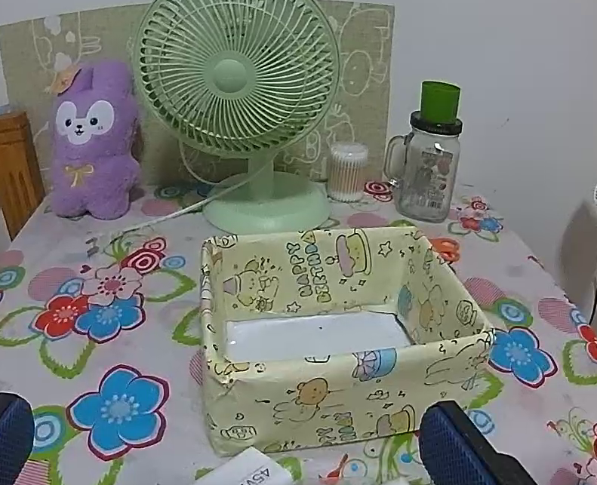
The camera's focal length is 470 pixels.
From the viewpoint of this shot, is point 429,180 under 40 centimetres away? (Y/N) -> N.
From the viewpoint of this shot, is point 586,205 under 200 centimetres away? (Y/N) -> Y.
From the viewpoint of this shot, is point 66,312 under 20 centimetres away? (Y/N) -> N.
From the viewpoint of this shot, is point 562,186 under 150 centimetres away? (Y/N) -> Y.
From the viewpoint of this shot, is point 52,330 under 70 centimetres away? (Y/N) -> Y.
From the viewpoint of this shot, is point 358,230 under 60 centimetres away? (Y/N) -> Y.
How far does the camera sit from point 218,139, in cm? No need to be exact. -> 50 centimetres.
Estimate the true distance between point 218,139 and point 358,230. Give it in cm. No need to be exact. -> 19 centimetres.
